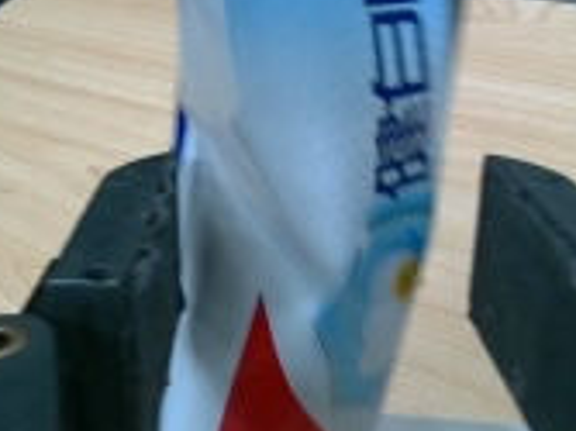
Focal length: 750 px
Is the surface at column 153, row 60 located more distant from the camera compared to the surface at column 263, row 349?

Yes.

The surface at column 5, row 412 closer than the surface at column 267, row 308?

Yes.

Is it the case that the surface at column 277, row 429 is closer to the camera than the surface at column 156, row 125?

Yes.

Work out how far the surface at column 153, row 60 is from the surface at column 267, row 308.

~12 inches.

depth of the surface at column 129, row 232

~3 inches.

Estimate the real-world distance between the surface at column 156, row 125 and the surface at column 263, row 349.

~10 inches.

